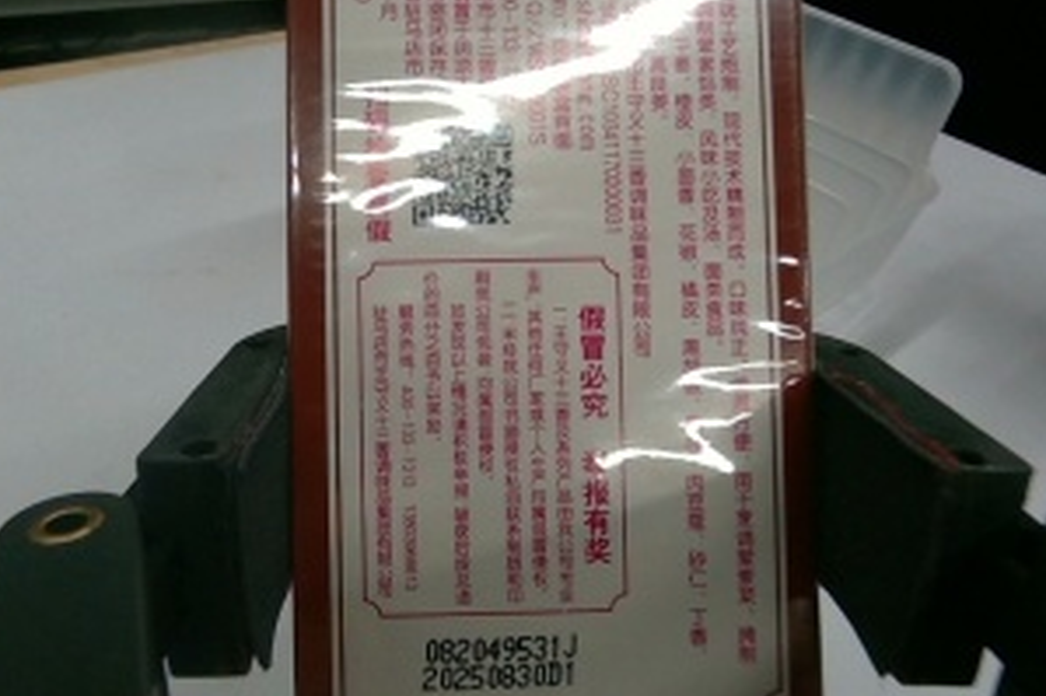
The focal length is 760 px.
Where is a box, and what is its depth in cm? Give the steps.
Position in the image: (554, 344)
Endpoints: (291, 337), (805, 330)
Size in pixels = √((805 − 291)² + (337 − 330)²) = 514 px
Physical size ≈ 5.2 cm
Distance from the camera = focal length × physical size / size in pixels = 760 × 5.2 / 514 = 7.7 cm
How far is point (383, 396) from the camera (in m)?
0.076
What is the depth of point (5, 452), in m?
0.216
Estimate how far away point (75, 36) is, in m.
1.541
